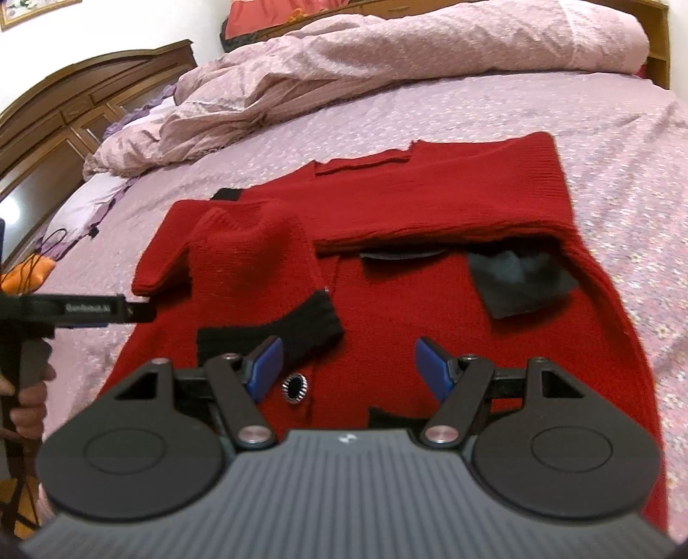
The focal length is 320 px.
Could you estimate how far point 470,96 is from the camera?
0.489m

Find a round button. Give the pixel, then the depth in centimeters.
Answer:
(295, 388), 19.2 centimeters

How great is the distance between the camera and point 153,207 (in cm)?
56.1

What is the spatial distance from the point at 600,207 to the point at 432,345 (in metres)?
0.233

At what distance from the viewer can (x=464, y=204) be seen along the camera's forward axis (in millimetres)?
242

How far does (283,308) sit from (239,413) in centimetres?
16.0

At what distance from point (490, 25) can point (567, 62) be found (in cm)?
19.8

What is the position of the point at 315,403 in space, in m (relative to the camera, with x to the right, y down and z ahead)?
(-0.021, 0.087, 0.188)

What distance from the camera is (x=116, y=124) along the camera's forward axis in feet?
3.625

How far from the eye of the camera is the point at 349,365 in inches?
7.67

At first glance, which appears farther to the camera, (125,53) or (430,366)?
(125,53)

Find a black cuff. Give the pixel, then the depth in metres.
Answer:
[300,326], 0.207 metres

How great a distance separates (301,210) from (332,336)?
174 mm

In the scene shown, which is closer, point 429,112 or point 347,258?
point 347,258

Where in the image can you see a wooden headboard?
(64,115)

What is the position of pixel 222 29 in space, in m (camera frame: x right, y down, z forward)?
(-1.048, -1.955, 1.957)

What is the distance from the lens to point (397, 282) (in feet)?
0.747

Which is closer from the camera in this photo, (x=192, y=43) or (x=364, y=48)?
(x=364, y=48)

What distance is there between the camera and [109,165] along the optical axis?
881mm

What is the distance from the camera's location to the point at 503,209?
21.9cm
